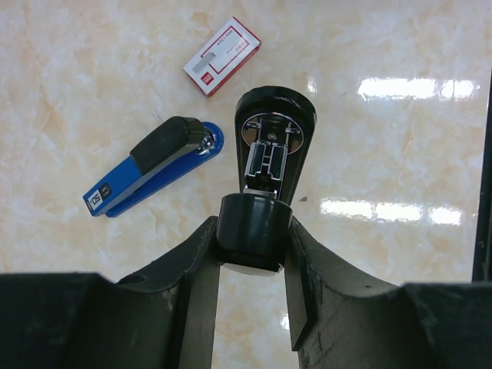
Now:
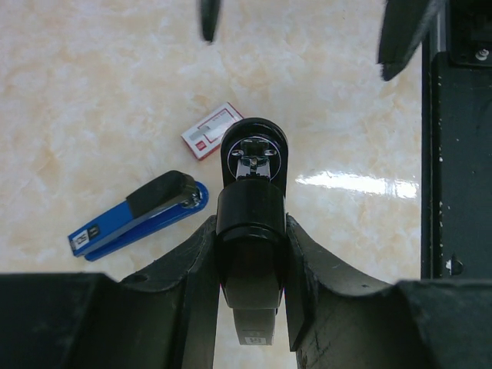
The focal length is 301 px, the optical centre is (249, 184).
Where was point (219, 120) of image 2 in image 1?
[225, 43]
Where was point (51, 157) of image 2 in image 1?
[51, 111]
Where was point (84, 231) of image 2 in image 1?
[97, 191]
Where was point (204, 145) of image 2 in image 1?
[211, 78]
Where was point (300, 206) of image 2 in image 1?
[330, 140]
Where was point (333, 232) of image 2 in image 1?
[371, 168]
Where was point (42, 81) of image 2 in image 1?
[20, 20]
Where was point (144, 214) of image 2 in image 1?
[152, 170]
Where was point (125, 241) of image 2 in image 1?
[142, 195]
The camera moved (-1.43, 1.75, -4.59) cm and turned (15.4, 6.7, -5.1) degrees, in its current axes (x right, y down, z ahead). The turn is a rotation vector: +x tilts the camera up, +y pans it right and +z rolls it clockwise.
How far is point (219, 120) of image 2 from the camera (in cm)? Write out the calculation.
In image 1: (225, 43)
Lens distortion: small
Corrected for the turn = (225, 43) rotated by (-15.4, -6.7, 5.1) degrees = (201, 128)
Disparity in x = 201 - 219 = -18 px
Pixels from centre = 201 - 249 = -48 px
Depth = (focal length * move right - pixels from centre * move ahead) / disparity = (301 * (-1.43) - (-48) * (-4.59)) / (-18) = (-430.43 - 220.32) / (-18) = -650.75 / (-18) = 36.2 cm
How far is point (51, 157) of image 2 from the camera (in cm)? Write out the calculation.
In image 1: (51, 111)
Lens distortion: small
Corrected for the turn = (51, 111) rotated by (-15.4, -6.7, 5.1) degrees = (9, 171)
Disparity in x = 9 - 51 = -42 px
Pixels from centre = 9 - 249 = -240 px
Depth = (focal length * move right - pixels from centre * move ahead) / disparity = (301 * (-1.43) - (-240) * (-4.59)) / (-42) = (-430.43 - 1101.6) / (-42) = -1532.03 / (-42) = 36.5 cm
